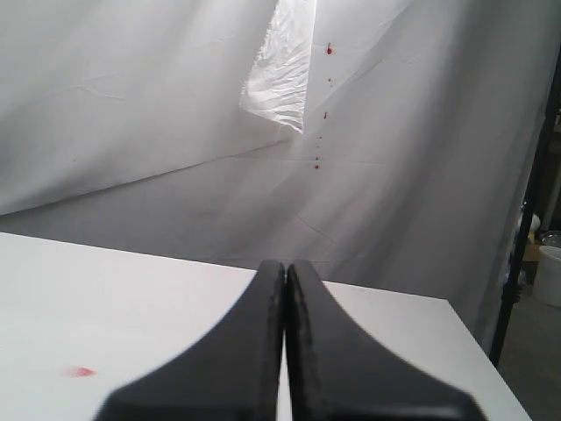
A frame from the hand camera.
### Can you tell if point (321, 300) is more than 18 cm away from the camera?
no

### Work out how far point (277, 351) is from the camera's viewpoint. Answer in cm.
I'd estimate 7.5 cm.

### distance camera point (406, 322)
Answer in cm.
63.0 cm.

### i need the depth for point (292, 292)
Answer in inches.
3.9 in.

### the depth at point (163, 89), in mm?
That's 894 mm.

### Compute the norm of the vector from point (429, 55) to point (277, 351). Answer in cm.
Estimated: 94.0 cm.

